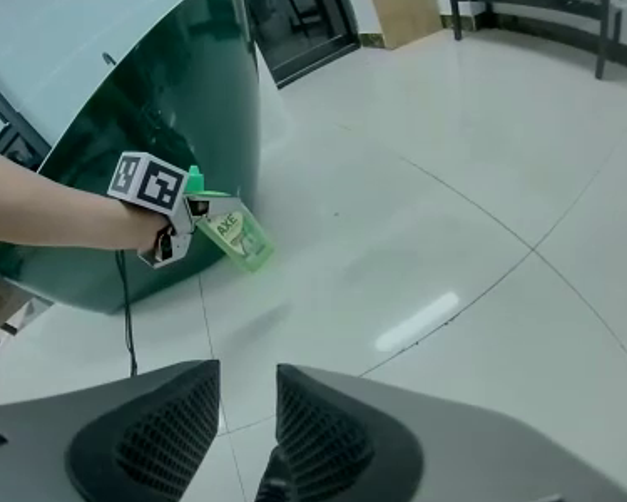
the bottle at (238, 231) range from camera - 0.435 m.
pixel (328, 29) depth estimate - 1.602 m.
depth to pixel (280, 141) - 1.161 m.
